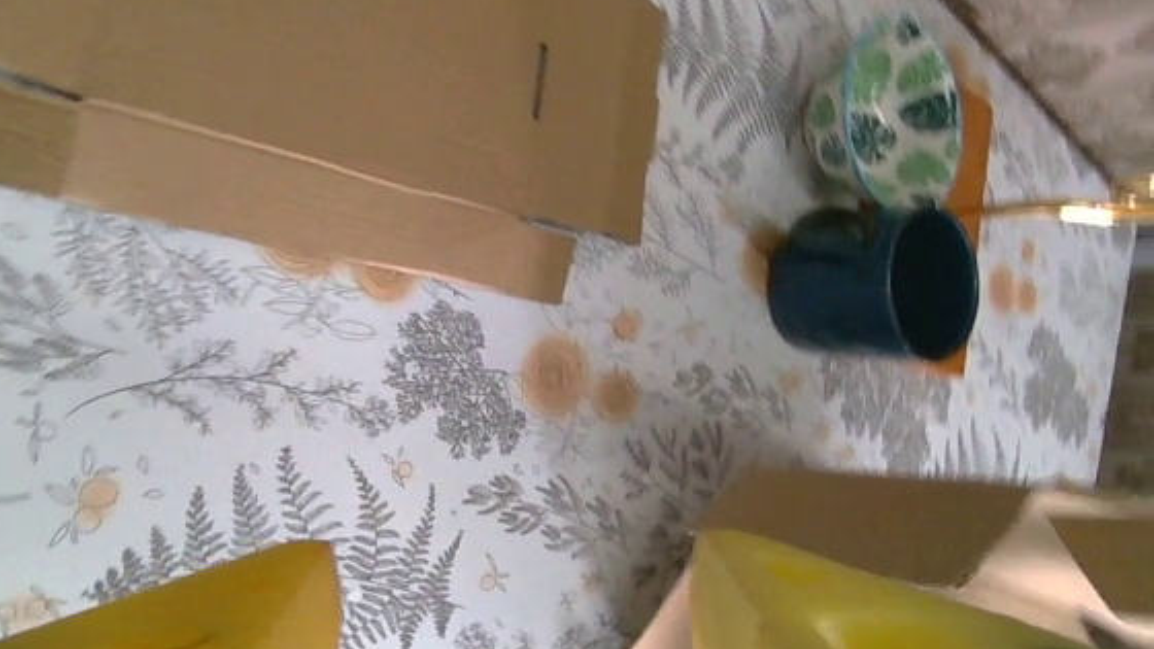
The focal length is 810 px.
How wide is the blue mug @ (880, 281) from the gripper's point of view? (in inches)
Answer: approximately 3.2 in
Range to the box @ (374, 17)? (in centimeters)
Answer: approximately 35.2 cm
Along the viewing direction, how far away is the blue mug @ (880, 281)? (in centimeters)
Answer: approximately 42.4 cm
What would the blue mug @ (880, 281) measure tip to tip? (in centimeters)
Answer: approximately 11.7 cm
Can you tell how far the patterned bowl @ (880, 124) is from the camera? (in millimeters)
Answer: approximately 536 mm
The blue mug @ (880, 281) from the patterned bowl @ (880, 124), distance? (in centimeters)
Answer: approximately 16.3 cm
